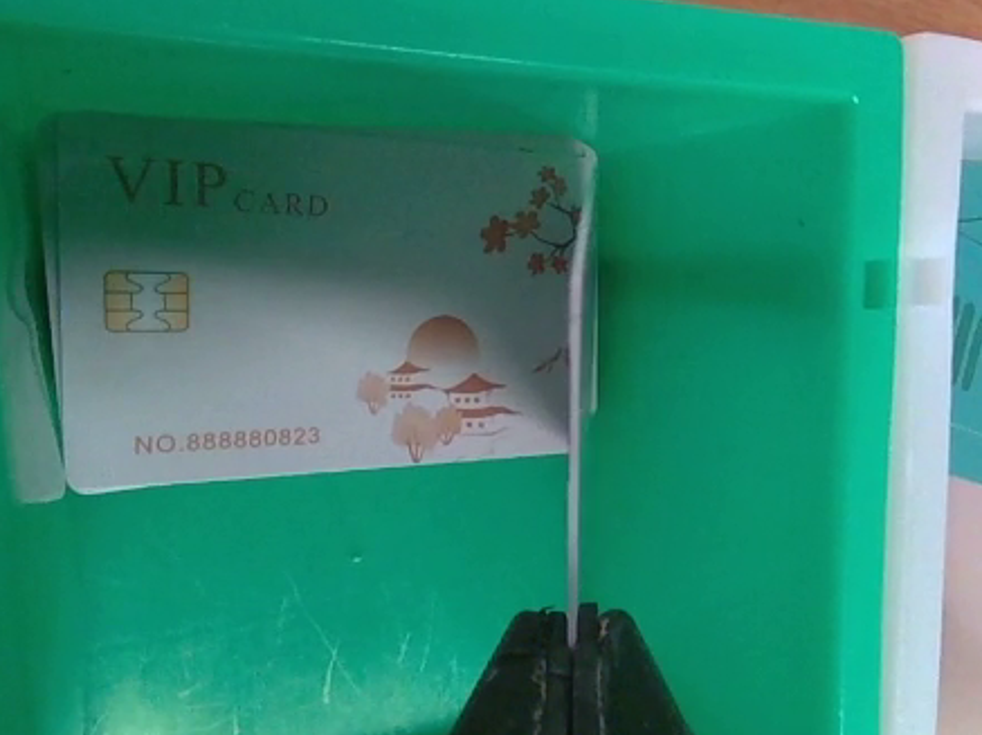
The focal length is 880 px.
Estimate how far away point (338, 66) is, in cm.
9.1
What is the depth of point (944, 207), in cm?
12.8
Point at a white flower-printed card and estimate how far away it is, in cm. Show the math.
Location: (286, 300)
Endpoints: (52, 303), (569, 303)
Span in pixels = 569 - 52 = 517 px
Actual span ≈ 8.1 cm
Distance = focal length × actual span / span in pixels = 880 × 8.1 / 517 = 13.8 cm
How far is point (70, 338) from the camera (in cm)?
12.3
